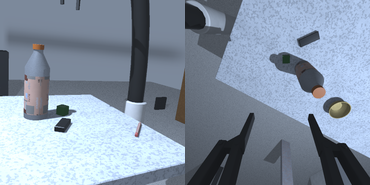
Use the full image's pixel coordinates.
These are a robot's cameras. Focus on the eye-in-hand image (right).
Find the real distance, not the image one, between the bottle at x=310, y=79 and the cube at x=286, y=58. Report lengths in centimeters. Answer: Around 14.9 cm, point to point.
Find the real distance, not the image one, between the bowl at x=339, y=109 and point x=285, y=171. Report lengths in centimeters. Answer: Around 125.2 cm, point to point.
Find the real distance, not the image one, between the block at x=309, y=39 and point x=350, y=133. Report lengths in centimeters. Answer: Around 58.0 cm, point to point.
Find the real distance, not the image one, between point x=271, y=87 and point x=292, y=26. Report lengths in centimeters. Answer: Around 24.8 cm, point to point.
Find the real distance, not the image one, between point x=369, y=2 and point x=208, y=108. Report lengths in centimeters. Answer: Around 174.6 cm, point to point.
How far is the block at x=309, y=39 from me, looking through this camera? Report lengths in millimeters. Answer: About 355 mm from the camera.
